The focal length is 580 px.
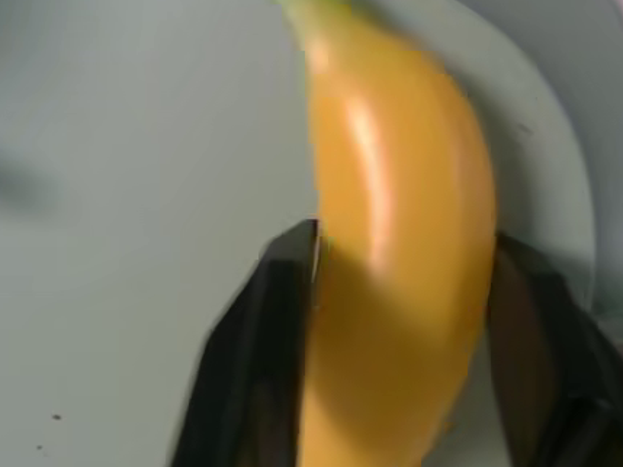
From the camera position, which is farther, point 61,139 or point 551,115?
point 61,139

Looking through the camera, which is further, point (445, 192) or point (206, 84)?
point (206, 84)

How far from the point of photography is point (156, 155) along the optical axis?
0.165 metres

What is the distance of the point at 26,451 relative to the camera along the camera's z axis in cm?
19.7

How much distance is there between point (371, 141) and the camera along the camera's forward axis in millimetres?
106

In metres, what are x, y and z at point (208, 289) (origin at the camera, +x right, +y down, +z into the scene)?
(-0.029, 0.016, 0.165)

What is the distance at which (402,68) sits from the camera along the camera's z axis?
10.5 centimetres

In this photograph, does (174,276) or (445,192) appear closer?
(445,192)

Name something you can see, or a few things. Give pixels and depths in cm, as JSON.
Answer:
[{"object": "curved yellow banana", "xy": [397, 284], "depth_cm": 10.9}]

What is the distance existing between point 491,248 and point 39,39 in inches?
5.67

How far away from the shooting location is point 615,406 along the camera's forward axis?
0.077 meters

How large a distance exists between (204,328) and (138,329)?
0.022m

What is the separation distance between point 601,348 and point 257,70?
0.105m

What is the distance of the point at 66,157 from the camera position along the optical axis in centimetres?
17.6

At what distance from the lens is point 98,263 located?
177 mm

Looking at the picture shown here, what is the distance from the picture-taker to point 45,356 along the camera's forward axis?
0.619 ft

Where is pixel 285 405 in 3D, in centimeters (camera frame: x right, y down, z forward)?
(-0.4, 2.5, 8.6)
